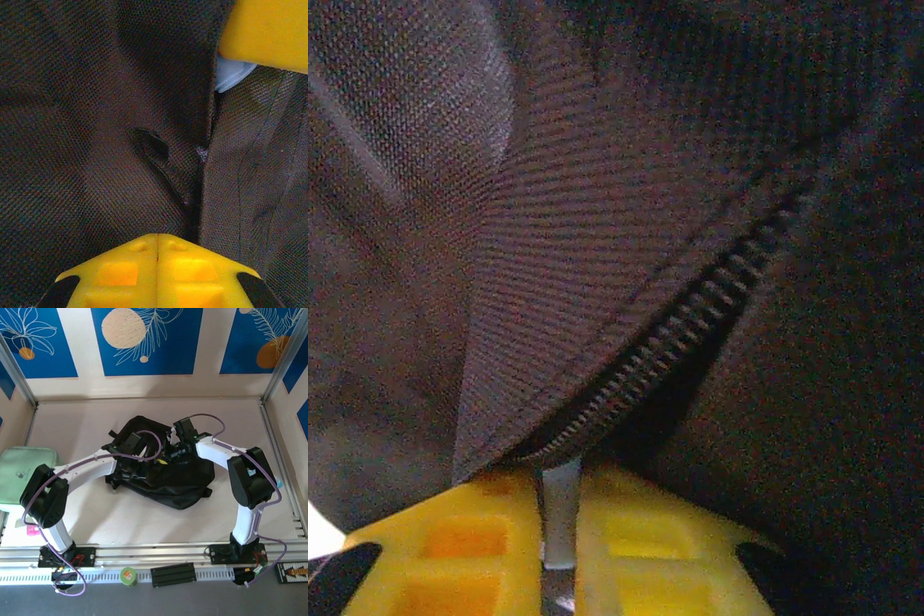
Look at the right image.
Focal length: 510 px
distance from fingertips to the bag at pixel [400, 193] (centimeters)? 6.7 cm
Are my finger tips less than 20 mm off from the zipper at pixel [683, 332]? nope
